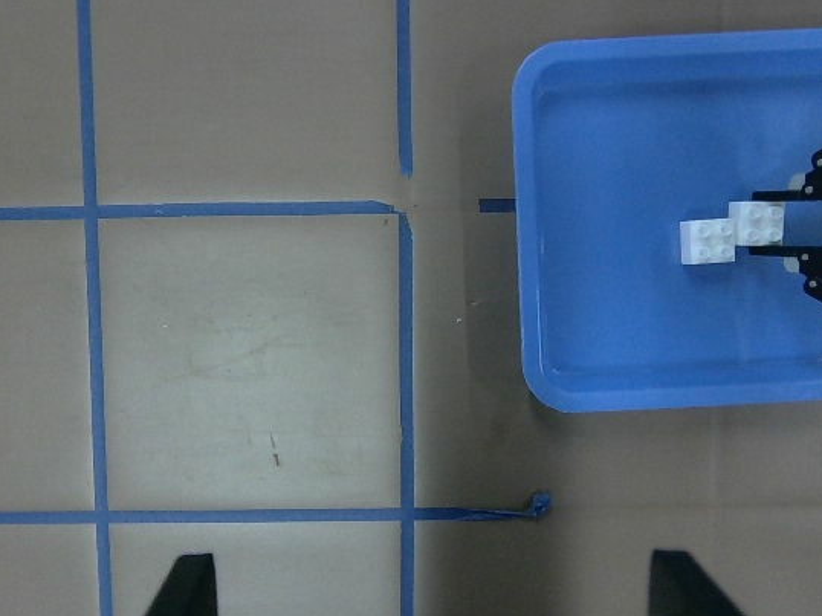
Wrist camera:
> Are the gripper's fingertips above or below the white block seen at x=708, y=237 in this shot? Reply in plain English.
In the shot, the gripper's fingertips are below the white block seen at x=708, y=237.
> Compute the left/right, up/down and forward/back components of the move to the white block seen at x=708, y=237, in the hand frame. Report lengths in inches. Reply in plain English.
Relative to the jaws and in their own frame, the white block seen at x=708, y=237 is 8.8 inches right, 2.6 inches up and 14.5 inches forward.
